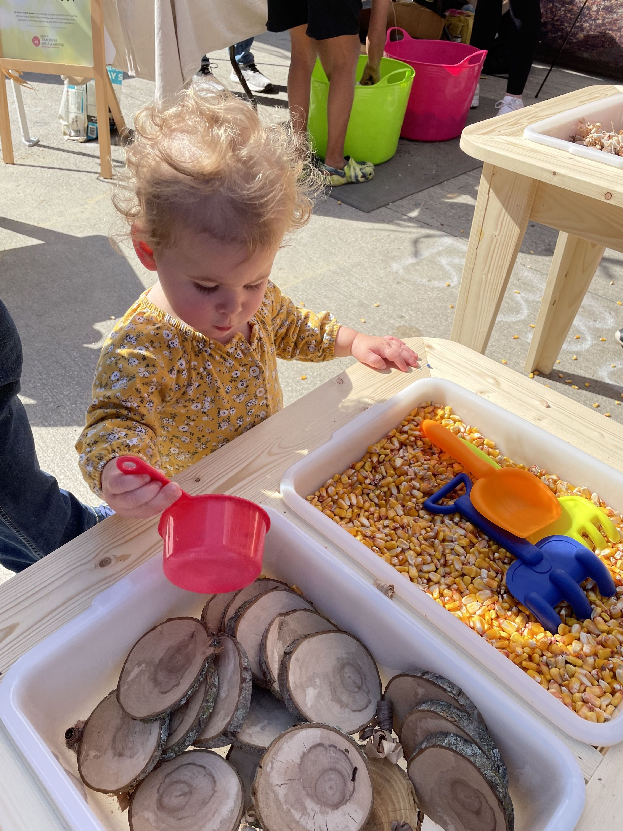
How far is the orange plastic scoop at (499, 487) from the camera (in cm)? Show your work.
Endpoints: (423, 433), (560, 507)
True size ≈ 22.6 cm
Apparent size = √((560 - 423)² + (507 - 433)²) = 156 px
Focal length ≈ 620 px
Distance = focal length × true size / apparent size = 620 × 22.6 / 156 = 89.8 cm
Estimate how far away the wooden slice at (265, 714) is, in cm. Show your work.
Endpoints: (268, 690), (247, 749)
True size ≈ 7.0 cm
Apparent size = √((268 - 247)² + (749 - 690)²) = 63 px
Distance = focal length × true size / apparent size = 620 × 7.0 / 63 = 68.9 cm
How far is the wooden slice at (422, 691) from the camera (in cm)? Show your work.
Endpoints: (393, 724), (482, 717)
True size ≈ 9.8 cm
Apparent size = √((482 - 393)² + (724 - 717)²) = 89 px
Distance = focal length × true size / apparent size = 620 × 9.8 / 89 = 68.3 cm
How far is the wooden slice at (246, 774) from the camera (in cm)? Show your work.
Endpoints: (255, 751), (244, 812)
True size ≈ 6.8 cm
Apparent size = √((255 - 244)² + (812 - 751)²) = 62 px
Distance = focal length × true size / apparent size = 620 × 6.8 / 62 = 68.0 cm
